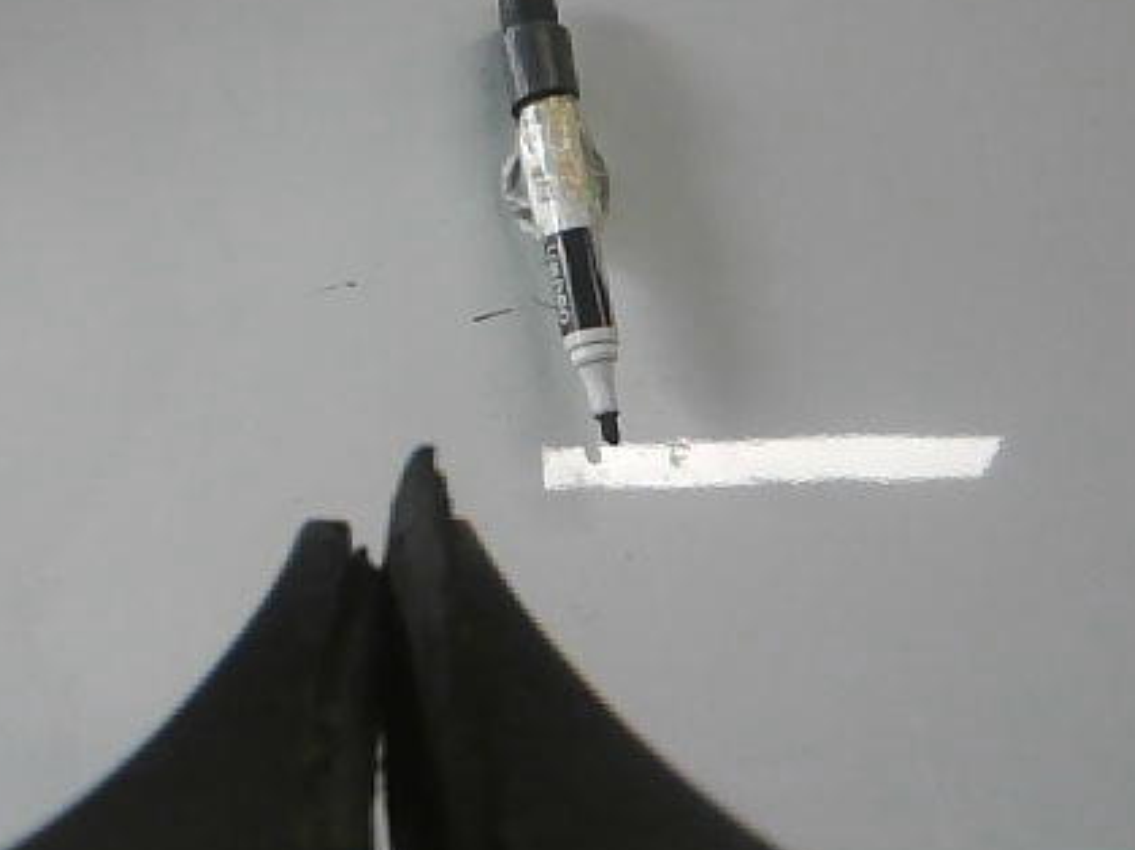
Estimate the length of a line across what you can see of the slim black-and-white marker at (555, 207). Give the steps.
Real span ≈ 2.7 cm
Edge pixels: (511, 210), (608, 204)
Span in pixels = √((608 − 511)² + (210 − 204)²) = 97 px
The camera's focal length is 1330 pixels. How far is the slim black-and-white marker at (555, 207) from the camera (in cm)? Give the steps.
Distance = focal length × real span ÷ span in pixels = 1330 × 2.7 ÷ 97 = 37.0 cm
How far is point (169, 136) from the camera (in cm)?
39.2
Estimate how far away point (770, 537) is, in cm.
36.6
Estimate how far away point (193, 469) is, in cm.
37.3
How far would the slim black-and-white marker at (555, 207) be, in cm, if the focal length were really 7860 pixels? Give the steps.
Distance = focal length × real span ÷ span in pixels = 7860 × 2.7 ÷ 97 = 218.8 cm
